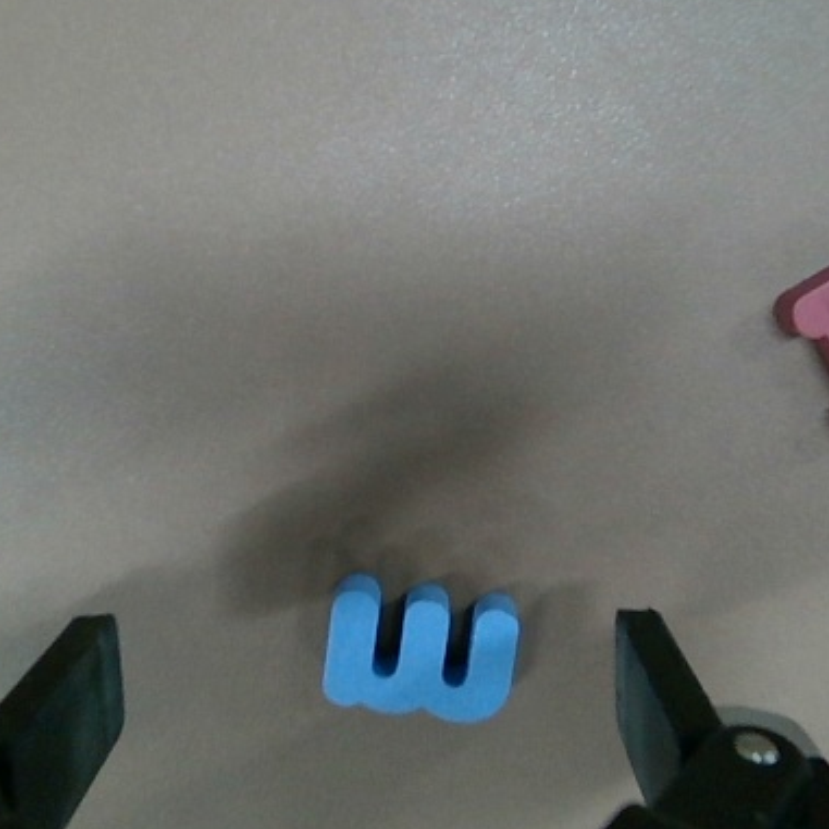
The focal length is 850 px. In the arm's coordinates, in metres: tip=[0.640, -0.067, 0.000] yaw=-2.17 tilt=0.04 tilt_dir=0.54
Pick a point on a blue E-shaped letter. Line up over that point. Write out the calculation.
Blue E-shaped letter: at (425, 649)
Where the gripper would land: (369, 625)
Gap right in the picture ≈ 0.010 m
Gap up in the picture ≈ -0.003 m
Picture right, in the arm's axes = (cos(yaw), sin(yaw)) = (cos(-2.17), sin(-2.17)) = (-0.564, -0.826)
Picture up, in the arm's axes = (-sin(yaw), cos(yaw)) = (0.826, -0.564)
Move = gap right × picture right + gap up × picture up = 0.010 × (-0.564, -0.826) + (-0.003) × (0.826, -0.564) = (-0.008, -0.007) m
New position = tip + move = (0.640, -0.067) + (-0.008, -0.007) = (0.632, -0.074) m
Length of the move = √((-0.008)² + (-0.007)²) = 0.011 m
Lined up before the move (within 0.02 m)? 0.011 < 0.02, so yes
